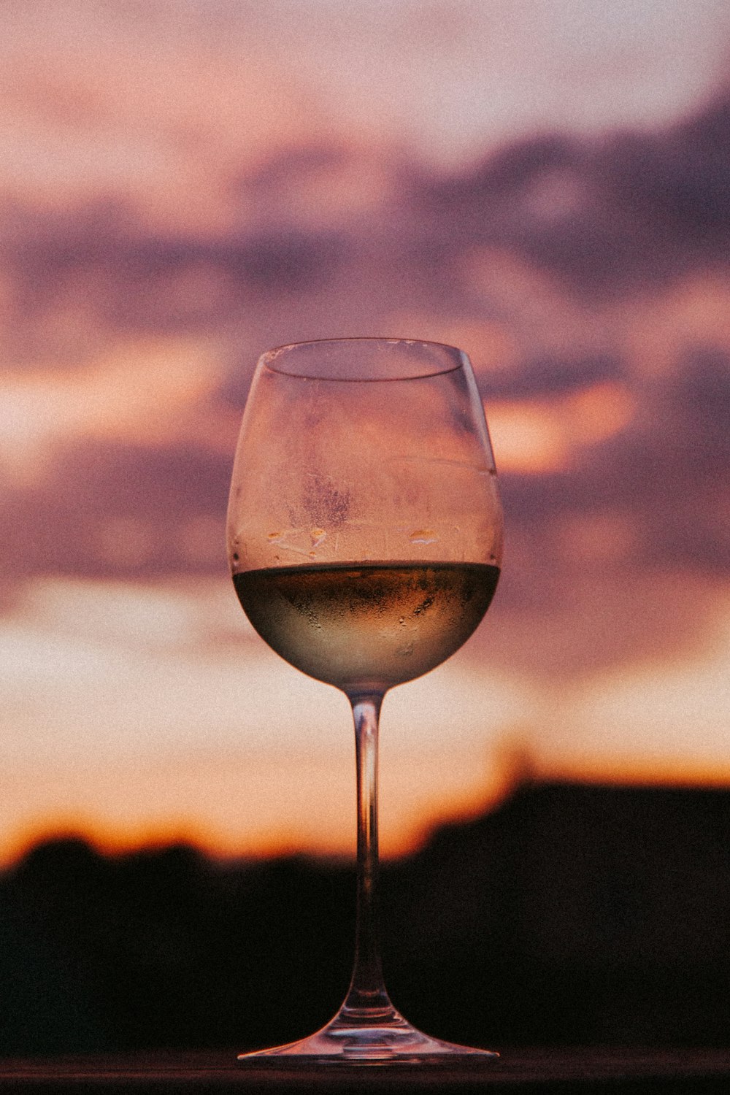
### Tell me the distance from the camera to the glass rim at x=369, y=342.
67.1 centimeters

### Tell me the distance from the camera to the glass base at x=368, y=1046.
56.1 centimeters

### Tell me the distance from the camera to the glass stem at x=368, y=874.
60.6 centimeters

### Tell me the distance from the camera to the wine glass at x=363, y=579.
63.0 centimeters

### Tell me the distance from the camera to the surface at x=301, y=485.
63.7 centimeters

### Tell me the distance from the camera to the surface at x=282, y=449.
64.6 centimeters

### I need the actual distance from the wine glass at x=363, y=579 to the glass stem at x=368, y=874, not the on-screen one.
9.0 centimeters

